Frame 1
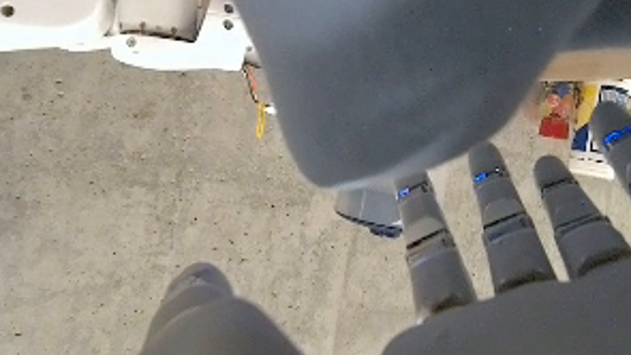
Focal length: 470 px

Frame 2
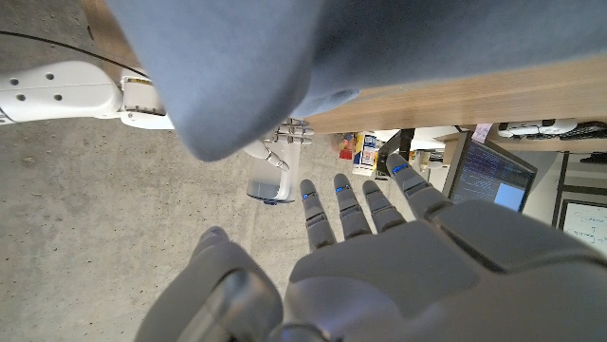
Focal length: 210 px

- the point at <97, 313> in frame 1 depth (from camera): 86.5 cm
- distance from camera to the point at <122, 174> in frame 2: 68.3 cm
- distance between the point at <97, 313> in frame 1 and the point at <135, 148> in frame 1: 25.5 cm
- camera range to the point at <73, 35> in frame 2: 57.5 cm
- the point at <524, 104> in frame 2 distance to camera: 38.9 cm
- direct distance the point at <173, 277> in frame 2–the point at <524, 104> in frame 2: 109.6 cm
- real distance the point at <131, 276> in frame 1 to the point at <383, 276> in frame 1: 49.2 cm
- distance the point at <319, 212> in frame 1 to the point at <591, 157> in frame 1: 63.1 cm
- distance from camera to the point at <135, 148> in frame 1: 85.8 cm
